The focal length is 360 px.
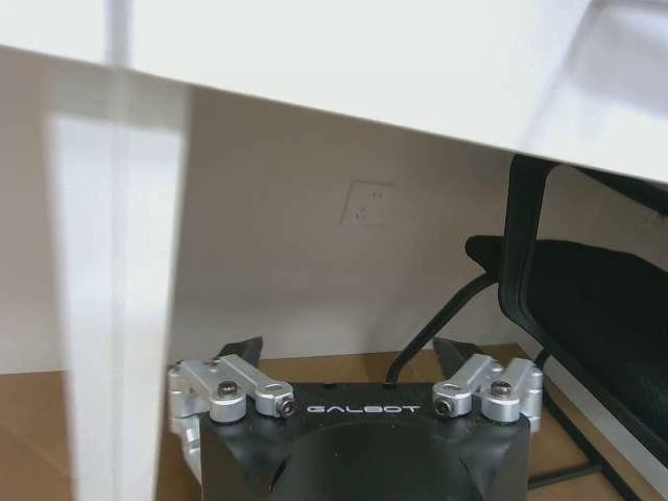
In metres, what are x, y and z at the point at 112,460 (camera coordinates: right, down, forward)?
(-0.121, 0.124, 0.197)

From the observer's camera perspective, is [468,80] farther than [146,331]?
No

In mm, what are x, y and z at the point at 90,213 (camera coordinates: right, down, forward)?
(-91, -9, 135)

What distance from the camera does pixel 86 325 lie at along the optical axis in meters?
0.155

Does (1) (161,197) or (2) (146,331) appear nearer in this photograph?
(1) (161,197)

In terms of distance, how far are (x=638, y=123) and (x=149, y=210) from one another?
207mm

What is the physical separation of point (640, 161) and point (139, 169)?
215 millimetres

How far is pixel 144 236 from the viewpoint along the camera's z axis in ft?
0.475

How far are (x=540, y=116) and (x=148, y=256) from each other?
0.166 meters

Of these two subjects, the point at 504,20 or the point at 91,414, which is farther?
the point at 91,414

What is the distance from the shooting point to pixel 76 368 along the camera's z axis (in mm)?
164

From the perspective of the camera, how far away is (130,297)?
15.5 centimetres

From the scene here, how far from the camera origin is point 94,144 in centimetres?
12.5

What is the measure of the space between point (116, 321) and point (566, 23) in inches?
8.36

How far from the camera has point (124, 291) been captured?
153 mm

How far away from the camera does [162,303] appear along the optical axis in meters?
0.161

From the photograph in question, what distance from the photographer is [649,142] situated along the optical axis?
6.35 inches

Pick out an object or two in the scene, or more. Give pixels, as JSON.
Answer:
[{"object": "black chair", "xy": [585, 303]}]
